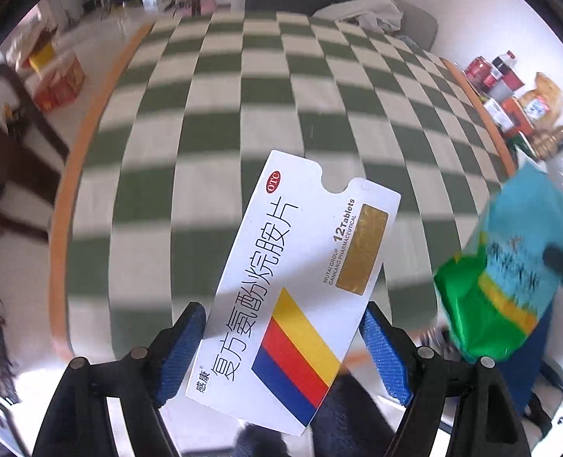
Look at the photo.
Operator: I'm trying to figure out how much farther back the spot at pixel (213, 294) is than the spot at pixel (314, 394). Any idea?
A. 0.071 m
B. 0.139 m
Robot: B.
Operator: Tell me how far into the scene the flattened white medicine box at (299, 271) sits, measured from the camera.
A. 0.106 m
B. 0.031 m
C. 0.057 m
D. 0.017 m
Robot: A.
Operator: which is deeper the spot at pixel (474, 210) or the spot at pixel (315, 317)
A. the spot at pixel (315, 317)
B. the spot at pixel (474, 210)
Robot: B.
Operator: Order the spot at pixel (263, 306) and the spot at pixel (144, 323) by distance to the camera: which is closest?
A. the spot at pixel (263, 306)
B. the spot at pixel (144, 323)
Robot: A.
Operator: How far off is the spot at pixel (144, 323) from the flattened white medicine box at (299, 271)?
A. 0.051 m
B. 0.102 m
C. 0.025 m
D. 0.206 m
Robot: D.
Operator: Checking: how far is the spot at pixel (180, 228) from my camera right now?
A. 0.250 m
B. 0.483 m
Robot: A.
